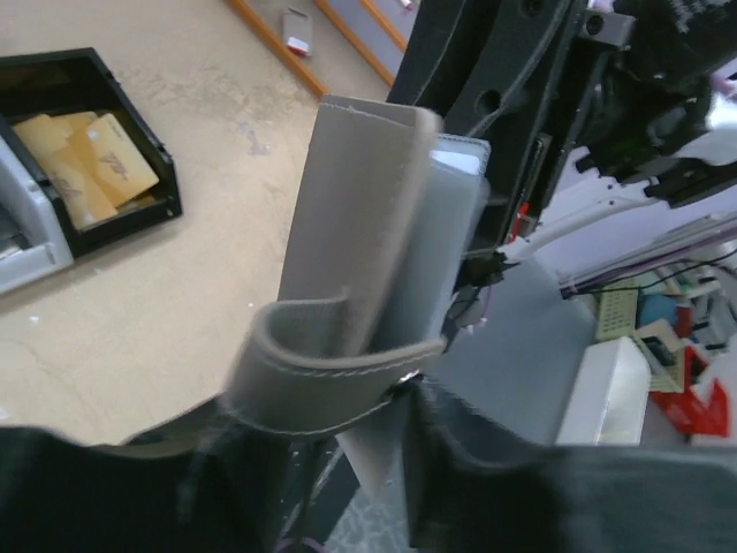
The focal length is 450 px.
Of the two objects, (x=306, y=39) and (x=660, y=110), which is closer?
(x=660, y=110)

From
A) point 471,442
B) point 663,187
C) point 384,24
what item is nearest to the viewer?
point 471,442

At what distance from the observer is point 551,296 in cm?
92.9

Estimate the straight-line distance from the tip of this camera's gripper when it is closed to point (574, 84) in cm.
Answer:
13.0

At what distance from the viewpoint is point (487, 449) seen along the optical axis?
7.3 centimetres

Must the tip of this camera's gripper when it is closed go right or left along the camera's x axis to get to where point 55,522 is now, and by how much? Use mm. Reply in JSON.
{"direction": "left", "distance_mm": 20}

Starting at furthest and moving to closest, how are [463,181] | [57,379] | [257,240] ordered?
1. [257,240]
2. [57,379]
3. [463,181]

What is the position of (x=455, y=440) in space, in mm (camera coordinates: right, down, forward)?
(14, 28, 78)

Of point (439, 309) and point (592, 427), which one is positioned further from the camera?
point (592, 427)

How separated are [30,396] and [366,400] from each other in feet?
1.392

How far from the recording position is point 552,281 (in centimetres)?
95.1

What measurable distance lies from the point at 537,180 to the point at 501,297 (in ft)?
2.183

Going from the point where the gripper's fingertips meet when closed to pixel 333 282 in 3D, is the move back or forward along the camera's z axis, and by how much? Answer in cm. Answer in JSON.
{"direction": "back", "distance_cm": 2.9}

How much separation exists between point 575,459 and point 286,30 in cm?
81.6

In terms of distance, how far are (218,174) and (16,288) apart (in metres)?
0.255

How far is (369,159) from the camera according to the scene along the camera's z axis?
111 mm

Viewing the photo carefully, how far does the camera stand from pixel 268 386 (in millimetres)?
91

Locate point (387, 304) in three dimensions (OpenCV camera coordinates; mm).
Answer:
(4, 6, 119)

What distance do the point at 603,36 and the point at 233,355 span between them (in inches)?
18.24

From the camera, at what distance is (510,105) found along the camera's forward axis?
16.2 cm

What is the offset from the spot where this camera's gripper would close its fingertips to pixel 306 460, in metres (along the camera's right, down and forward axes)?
(-0.070, 0.182, 0.367)

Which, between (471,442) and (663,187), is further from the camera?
(663,187)

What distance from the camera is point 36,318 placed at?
0.413 m

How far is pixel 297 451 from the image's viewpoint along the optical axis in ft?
1.685

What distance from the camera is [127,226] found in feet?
1.483

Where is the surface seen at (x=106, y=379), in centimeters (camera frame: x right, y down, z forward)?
(-25.9, 9.6, 43.0)

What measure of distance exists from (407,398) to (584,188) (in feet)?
1.617
